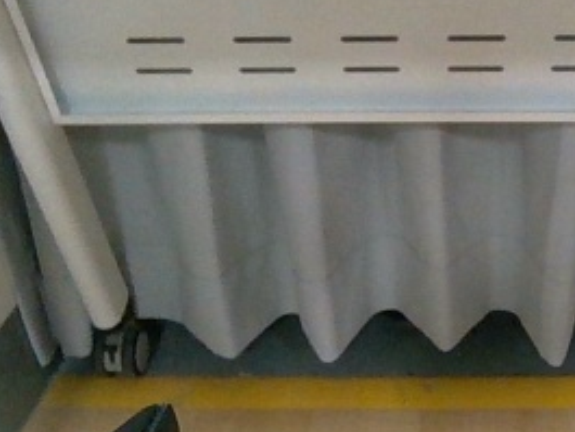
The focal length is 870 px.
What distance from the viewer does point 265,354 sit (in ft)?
3.20

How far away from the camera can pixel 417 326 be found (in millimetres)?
909

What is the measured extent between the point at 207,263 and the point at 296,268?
0.288 feet

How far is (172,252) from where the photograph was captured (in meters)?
0.94

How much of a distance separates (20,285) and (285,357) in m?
0.28

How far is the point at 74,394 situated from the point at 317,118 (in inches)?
16.71

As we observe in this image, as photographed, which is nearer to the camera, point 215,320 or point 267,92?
point 267,92

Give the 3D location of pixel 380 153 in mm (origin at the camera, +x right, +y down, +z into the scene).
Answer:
(91, -61, 839)

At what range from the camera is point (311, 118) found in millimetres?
779

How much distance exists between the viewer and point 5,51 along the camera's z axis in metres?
0.73

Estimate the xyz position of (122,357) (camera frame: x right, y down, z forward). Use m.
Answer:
(-0.174, 0.153, 0.976)

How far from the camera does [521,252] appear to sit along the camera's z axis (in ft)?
2.86

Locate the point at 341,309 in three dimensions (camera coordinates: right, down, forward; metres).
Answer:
(0.058, 0.098, 0.912)

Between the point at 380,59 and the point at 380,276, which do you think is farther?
the point at 380,276

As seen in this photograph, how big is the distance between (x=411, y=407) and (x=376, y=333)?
0.404 ft

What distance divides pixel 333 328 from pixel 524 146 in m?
0.28

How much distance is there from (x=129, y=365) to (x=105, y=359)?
27 mm

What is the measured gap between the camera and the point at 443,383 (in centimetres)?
90.6

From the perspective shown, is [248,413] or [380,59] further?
[248,413]

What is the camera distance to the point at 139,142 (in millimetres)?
867

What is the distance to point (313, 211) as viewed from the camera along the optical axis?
2.759ft
